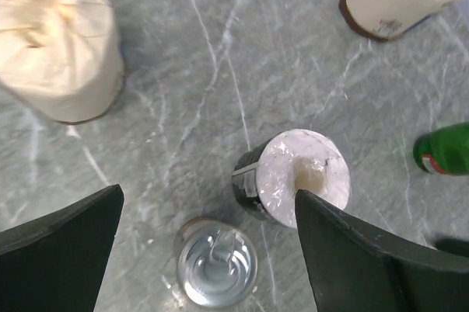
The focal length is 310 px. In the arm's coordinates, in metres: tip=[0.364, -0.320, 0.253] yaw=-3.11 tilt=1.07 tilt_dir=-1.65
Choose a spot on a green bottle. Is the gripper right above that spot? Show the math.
Green bottle: at (440, 150)
Where the gripper would land: (178, 204)
Offset right in the image ≈ 0.331 m
Offset up in the image ≈ 0.074 m
Image right, in the arm's axes = (cos(yaw), sin(yaw)) = (cos(-3.11), sin(-3.11)) = (-1.000, -0.032)
Image up, in the arm's axes = (-sin(yaw), cos(yaw)) = (0.032, -1.000)
Move = offset right × image right + offset up × image up = 0.331 × (-1.000, -0.032) + 0.074 × (0.032, -1.000) = (-0.329, -0.085) m
Target = tip + move = (0.364, -0.320) + (-0.329, -0.085) = (0.035, -0.405) m
Length of the move = √((-0.329)² + (-0.085)²) = 0.340 m
Lined up (within 0.02 m)? 0.340 ≥ 0.02, so no
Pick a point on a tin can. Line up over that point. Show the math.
Tin can: at (217, 261)
Where the gripper would land: (178, 204)
Offset right in the image ≈ 0.029 m
Offset up in the image ≈ -0.052 m
Image right, in the arm's axes = (cos(yaw), sin(yaw)) = (cos(-3.11), sin(-3.11)) = (-1.000, -0.032)
Image up, in the arm's axes = (-sin(yaw), cos(yaw)) = (0.032, -1.000)
Move = offset right × image right + offset up × image up = 0.029 × (-1.000, -0.032) + (-0.052) × (0.032, -1.000) = (-0.031, 0.051) m
Target = tip + move = (0.364, -0.320) + (-0.031, 0.051) = (0.333, -0.269) m
Length of the move = √((-0.031)² + 0.051²) = 0.060 m
Lined up to begin with (within 0.02 m)? 0.060 ≥ 0.02, so no
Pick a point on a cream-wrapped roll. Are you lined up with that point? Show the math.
Cream-wrapped roll: at (46, 39)
Where the gripper would land: (178, 204)
Offset right in the image ≈ -0.123 m
Offset up in the image ≈ 0.131 m
Image right, in the arm's axes = (cos(yaw), sin(yaw)) = (cos(-3.11), sin(-3.11)) = (-1.000, -0.032)
Image up, in the arm's axes = (-sin(yaw), cos(yaw)) = (0.032, -1.000)
Move = offset right × image right + offset up × image up = -0.123 × (-1.000, -0.032) + 0.131 × (0.032, -1.000) = (0.127, -0.127) m
Target = tip + move = (0.364, -0.320) + (0.127, -0.127) = (0.491, -0.447) m
Length of the move = √(0.127² + (-0.127)²) = 0.180 m
Lined up (within 0.02 m)? 0.180 ≥ 0.02, so no
